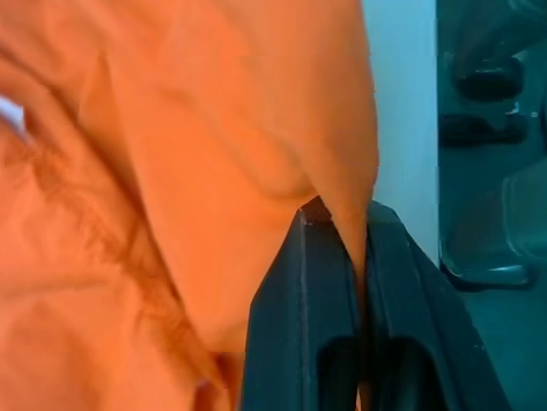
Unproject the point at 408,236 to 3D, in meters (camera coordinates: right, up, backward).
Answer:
(0.021, -0.005, -0.072)

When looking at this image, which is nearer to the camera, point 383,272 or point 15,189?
point 383,272

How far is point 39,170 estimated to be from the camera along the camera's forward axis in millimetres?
177

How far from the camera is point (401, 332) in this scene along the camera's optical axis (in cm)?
6.1

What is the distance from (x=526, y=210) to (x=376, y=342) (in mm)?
381

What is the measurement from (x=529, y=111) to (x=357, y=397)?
805mm

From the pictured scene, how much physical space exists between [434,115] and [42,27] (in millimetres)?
186

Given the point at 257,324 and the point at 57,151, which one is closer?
the point at 257,324

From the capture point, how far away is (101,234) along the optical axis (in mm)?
153

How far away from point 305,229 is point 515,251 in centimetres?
40.8

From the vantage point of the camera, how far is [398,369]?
0.063 meters

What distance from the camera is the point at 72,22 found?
0.681 ft

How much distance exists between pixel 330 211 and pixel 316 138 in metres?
0.012

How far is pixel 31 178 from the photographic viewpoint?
0.574 ft

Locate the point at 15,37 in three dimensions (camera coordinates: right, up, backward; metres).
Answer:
(-0.125, 0.081, -0.223)

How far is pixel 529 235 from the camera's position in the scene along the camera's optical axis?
38.5 centimetres

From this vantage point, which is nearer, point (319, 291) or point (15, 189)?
point (319, 291)

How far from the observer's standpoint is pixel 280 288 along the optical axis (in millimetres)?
67

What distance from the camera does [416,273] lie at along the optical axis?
67mm

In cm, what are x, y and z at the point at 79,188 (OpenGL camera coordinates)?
(-6.9, 0.6, -16.6)

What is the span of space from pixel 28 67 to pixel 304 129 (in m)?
0.194
